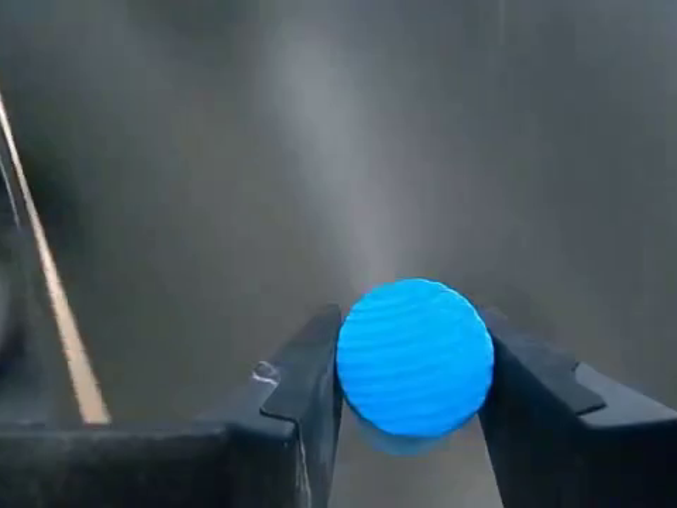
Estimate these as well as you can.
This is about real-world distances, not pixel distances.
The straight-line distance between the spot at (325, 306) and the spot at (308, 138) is 0.082 m.
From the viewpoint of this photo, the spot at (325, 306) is 0.217 m away.
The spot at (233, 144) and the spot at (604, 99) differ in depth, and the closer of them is the spot at (604, 99).
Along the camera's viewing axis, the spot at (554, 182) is 0.198 m out.
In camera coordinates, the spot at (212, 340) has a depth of 0.228 m.
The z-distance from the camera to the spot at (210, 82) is 0.238 m.
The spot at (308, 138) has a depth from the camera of 0.225 m.
